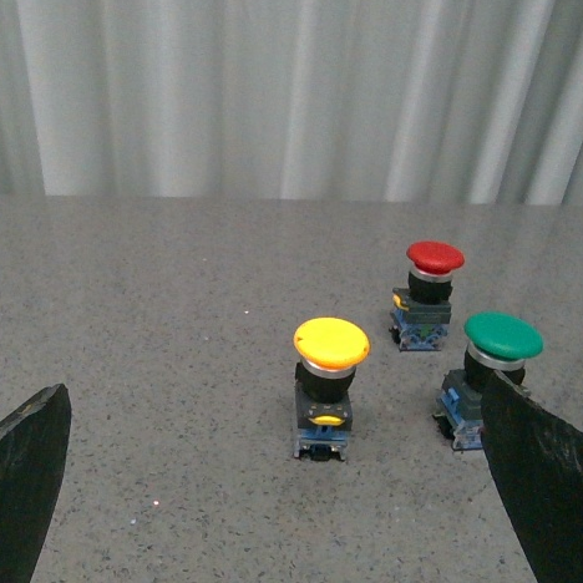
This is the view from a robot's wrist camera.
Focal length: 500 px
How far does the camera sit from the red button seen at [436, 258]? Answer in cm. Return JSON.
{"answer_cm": 33.9}

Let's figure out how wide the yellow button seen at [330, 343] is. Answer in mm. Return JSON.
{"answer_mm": 38}

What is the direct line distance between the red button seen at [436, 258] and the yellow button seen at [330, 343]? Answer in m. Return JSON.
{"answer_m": 0.133}

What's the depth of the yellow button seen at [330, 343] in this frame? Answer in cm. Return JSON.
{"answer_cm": 25.5}

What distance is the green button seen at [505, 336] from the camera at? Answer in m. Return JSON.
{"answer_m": 0.263}

